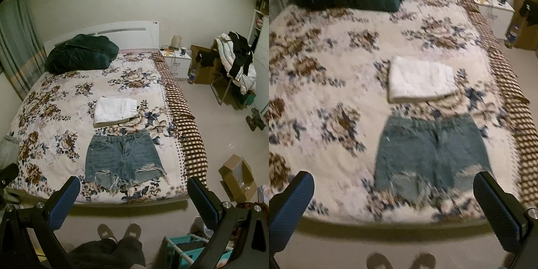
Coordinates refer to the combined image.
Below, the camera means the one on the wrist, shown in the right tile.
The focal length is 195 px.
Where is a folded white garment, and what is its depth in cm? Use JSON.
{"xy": [421, 79], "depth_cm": 90.2}
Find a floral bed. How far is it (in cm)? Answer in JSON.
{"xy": [315, 78], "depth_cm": 97.4}
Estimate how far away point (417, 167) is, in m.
0.718
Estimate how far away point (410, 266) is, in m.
0.869
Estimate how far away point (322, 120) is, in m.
0.843
